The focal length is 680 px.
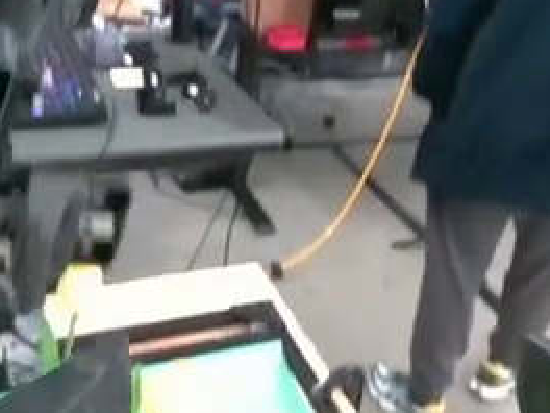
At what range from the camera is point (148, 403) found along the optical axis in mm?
761

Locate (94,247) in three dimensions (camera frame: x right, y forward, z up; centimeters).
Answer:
(-9.9, 37.0, -2.3)

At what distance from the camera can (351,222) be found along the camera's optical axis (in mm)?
2867

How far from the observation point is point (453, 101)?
4.399 feet

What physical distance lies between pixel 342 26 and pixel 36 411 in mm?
2382

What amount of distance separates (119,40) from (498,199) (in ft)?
2.677

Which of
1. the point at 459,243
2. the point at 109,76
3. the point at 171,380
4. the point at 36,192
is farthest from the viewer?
the point at 459,243

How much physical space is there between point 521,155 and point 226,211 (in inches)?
66.67

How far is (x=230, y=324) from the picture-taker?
896mm

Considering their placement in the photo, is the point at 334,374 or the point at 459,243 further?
the point at 459,243

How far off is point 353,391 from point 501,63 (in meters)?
0.714

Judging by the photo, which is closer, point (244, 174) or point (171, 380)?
point (171, 380)

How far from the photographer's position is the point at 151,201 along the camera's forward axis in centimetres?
284.1

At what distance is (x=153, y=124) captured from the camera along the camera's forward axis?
1.127 meters

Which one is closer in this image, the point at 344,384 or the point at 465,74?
the point at 344,384

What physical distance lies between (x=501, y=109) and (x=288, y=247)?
1.468 meters

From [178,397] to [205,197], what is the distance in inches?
85.48

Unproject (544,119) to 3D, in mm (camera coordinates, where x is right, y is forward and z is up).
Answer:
(490, 1237, 156)

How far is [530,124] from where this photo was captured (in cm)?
124.7

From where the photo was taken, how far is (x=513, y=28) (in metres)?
1.198

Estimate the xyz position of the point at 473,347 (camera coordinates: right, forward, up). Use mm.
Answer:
(661, 2218, -468)

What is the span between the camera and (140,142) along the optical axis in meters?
1.073

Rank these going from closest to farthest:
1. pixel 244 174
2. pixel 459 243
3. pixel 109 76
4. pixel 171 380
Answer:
pixel 171 380, pixel 109 76, pixel 459 243, pixel 244 174
